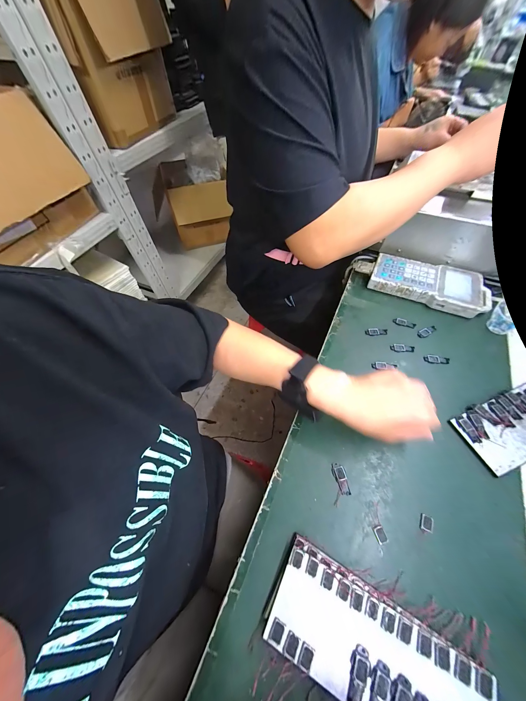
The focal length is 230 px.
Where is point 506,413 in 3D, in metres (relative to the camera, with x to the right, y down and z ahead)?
(0.359, 0.093, 0.336)

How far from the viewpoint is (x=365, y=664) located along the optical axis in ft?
0.707

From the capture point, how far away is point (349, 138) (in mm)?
379

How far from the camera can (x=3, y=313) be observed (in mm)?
131

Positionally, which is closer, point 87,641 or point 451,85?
point 87,641

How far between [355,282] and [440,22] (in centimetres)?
106.6

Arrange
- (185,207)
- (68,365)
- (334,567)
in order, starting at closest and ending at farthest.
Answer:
(68,365) < (334,567) < (185,207)

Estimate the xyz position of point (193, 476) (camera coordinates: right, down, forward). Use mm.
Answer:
(-92, 166, 302)

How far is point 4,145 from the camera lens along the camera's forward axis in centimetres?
55.0

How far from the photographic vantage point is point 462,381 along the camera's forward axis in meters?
0.371

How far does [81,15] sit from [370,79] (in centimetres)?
65.9

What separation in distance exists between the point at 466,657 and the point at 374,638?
8.5 cm

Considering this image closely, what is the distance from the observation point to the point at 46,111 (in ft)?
1.784

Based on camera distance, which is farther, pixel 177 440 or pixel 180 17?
pixel 180 17

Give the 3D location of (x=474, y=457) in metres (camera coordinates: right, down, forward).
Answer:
(0.297, 0.150, 0.320)

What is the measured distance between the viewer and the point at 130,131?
0.685 meters

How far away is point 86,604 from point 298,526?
21.4cm

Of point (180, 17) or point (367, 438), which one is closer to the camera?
point (367, 438)

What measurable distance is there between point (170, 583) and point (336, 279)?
2.113ft

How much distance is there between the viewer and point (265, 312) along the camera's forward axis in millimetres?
699

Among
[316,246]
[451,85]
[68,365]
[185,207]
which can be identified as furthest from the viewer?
[451,85]

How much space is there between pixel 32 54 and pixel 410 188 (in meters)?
0.832

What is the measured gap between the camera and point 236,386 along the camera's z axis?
3.802ft
